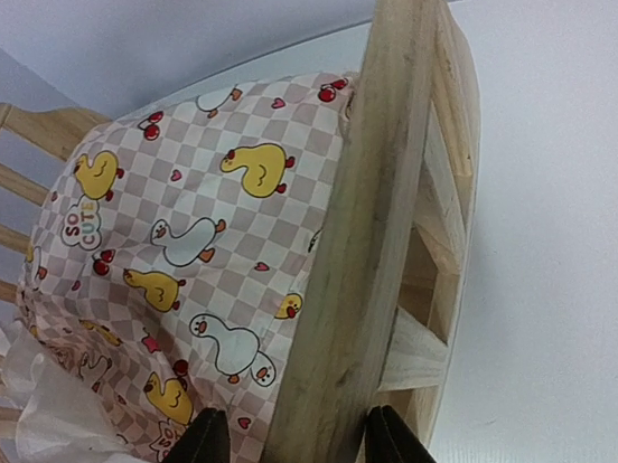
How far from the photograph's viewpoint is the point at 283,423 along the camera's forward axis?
0.076 metres

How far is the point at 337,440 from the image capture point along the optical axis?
7.6cm

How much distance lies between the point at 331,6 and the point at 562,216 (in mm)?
468

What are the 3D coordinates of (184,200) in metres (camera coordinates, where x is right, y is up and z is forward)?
(-0.089, 0.022, 0.264)

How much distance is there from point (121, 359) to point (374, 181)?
0.264 m

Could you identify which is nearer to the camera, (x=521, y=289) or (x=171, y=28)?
(x=521, y=289)

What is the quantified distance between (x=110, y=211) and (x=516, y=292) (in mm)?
363

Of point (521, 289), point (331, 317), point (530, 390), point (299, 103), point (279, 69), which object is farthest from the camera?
point (279, 69)

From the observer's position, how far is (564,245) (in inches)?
12.64

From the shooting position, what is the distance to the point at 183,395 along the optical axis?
24.4 centimetres

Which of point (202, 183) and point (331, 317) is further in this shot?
point (202, 183)

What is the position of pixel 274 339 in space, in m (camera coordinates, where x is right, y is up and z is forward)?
(-0.023, -0.073, 0.254)

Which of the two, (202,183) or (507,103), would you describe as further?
(507,103)

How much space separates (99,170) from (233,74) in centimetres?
44.0

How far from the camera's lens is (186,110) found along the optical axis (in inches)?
10.74

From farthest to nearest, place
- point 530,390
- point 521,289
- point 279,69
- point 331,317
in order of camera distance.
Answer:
point 279,69 → point 521,289 → point 530,390 → point 331,317

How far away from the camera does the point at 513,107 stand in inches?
15.52

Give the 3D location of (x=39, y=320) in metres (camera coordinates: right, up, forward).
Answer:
(-0.242, -0.081, 0.281)

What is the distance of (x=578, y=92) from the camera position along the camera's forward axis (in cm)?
36.2

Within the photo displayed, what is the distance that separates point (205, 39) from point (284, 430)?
0.694m

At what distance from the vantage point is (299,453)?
7.3 cm

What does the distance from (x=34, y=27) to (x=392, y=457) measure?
84.9 cm

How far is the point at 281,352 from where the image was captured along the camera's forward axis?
0.838 feet
